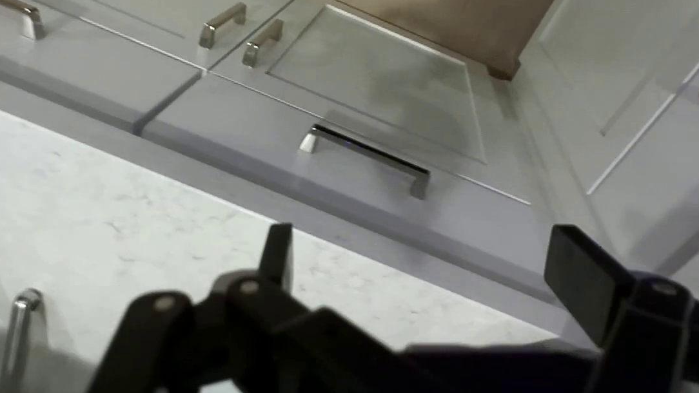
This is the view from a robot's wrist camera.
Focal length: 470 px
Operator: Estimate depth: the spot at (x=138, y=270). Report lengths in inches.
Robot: 16.5 in
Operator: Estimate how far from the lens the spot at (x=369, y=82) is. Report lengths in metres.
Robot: 0.751 m
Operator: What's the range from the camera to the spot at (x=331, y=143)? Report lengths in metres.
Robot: 0.543 m
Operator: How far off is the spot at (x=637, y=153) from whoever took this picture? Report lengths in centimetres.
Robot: 51.6 cm
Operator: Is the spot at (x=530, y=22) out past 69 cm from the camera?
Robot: Yep
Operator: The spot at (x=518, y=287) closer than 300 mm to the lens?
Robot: Nope
